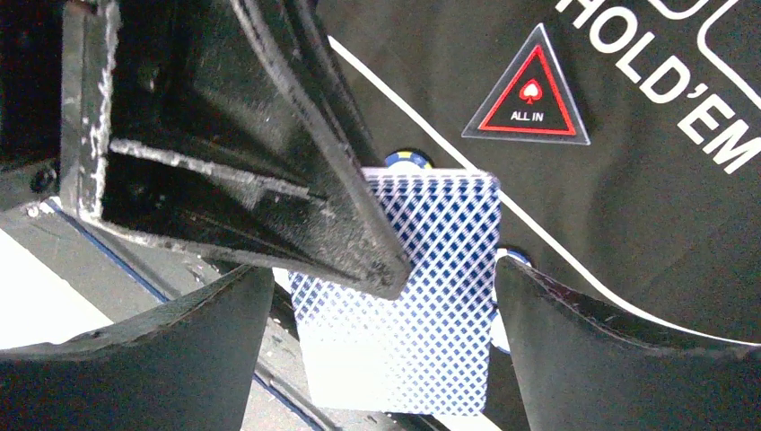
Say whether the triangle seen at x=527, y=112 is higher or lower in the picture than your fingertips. higher
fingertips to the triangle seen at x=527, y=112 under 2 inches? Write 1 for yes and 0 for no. 0
